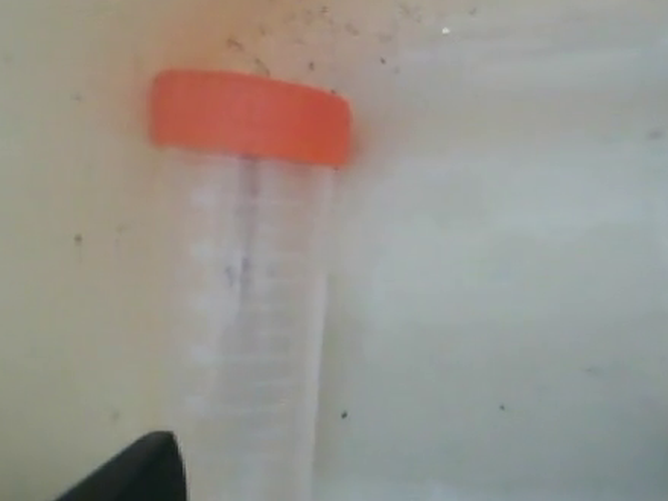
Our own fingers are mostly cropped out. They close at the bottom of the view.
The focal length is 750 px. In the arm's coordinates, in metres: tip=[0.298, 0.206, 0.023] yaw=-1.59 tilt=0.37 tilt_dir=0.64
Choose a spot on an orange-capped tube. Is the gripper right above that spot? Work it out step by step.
Orange-capped tube: pixel (248, 370)
Going straight down, the gripper lands at: (456, 441)
Error right in the image ≈ -0.041 m
Error up in the image ≈ 0.011 m
Image right, in the arm's axes = (cos(yaw), sin(yaw)) = (cos(-1.59), sin(-1.59)) = (-0.019, -1.000)
Image up, in the arm's axes = (-sin(yaw), cos(yaw)) = (1.000, -0.019)
Move = error right × image right + error up × image up = -0.041 × (-0.019, -1.000) + 0.011 × (1.000, -0.019) = (0.012, 0.041) m
Target = tip + move = (0.298, 0.206) + (0.012, 0.041) = (0.310, 0.247) m
Length of the move = √(0.012² + 0.041²) = 0.043 m
Lined up (within 0.02 m)? 0.043 ≥ 0.02, so no
